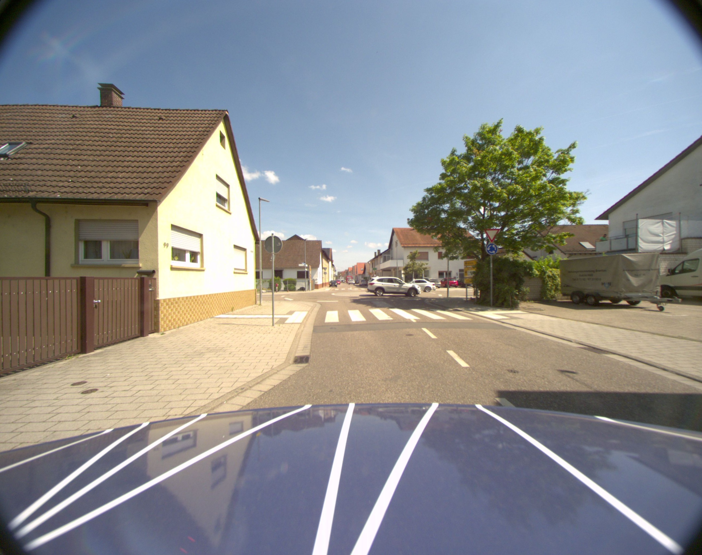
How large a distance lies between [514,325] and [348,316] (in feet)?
20.6

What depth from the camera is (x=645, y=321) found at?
27.9ft

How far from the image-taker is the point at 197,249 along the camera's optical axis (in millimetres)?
8941

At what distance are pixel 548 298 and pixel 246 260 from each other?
1690 cm

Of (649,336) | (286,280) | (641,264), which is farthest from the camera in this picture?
(286,280)

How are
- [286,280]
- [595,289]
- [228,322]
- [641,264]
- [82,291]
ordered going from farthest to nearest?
[286,280] > [595,289] > [641,264] > [228,322] > [82,291]

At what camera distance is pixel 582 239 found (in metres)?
37.4

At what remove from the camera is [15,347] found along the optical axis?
13.1 ft

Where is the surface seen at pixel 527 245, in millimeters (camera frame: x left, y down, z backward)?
(-8686, -1711, -12222)

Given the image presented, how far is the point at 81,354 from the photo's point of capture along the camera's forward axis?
4896mm

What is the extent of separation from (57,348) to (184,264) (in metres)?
4.21

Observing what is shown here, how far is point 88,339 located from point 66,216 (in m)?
4.09

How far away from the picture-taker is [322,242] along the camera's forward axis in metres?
42.1

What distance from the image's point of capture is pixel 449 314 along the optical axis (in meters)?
11.3

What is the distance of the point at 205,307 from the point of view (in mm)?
9282

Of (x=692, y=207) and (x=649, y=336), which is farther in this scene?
(x=692, y=207)

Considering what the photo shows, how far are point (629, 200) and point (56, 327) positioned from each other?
1293 inches

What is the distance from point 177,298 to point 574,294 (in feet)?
57.3

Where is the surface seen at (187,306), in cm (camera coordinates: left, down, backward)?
(544, 86, -814)

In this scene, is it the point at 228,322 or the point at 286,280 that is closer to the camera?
the point at 228,322

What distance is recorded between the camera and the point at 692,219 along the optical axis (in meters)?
16.6

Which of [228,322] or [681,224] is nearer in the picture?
[228,322]

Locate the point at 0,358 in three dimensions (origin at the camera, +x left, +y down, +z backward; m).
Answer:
(5.44, 1.21, -3.81)
